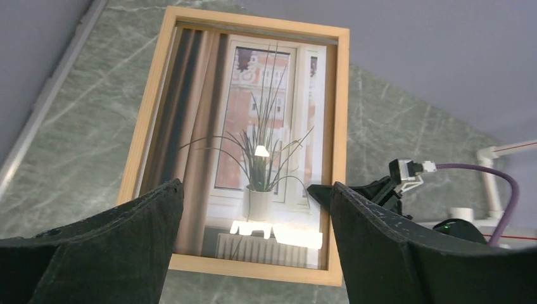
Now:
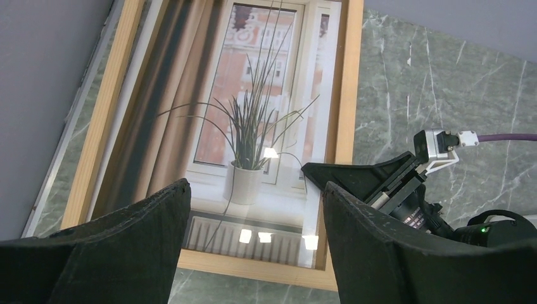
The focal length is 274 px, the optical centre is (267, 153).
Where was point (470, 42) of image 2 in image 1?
[392, 84]
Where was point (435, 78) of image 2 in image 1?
[364, 109]
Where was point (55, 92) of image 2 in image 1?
[29, 81]
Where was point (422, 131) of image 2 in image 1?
moved
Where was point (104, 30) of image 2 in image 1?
[81, 28]
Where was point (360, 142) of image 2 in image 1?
hidden
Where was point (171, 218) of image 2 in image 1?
on the gripper
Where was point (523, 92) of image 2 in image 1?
[425, 128]
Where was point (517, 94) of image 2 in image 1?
[421, 129]
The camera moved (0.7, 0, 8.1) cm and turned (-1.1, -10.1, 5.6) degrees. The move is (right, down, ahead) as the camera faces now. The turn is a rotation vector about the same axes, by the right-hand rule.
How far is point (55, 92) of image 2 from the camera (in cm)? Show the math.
Same point in image 1: (29, 81)
Lens distortion: small
Without the rotation = (29, 81) rotated by (1.1, 10.1, -5.6) degrees = (97, 103)
Shift in x = 97 - 55 = 42 px
Pixels from centre = 97 - 267 = -170 px
Depth = (focal length * move right - pixels from centre * move ahead) / shift = (274 * 0.7 - (-170) * 8.1) / 42 = (191.8 - (-1377)) / 42 = 1568.8 / 42 = 37.4 cm
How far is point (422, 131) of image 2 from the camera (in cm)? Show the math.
Same point in image 1: it moved, so can't triangulate
Estimated depth ≈ 32.7 cm
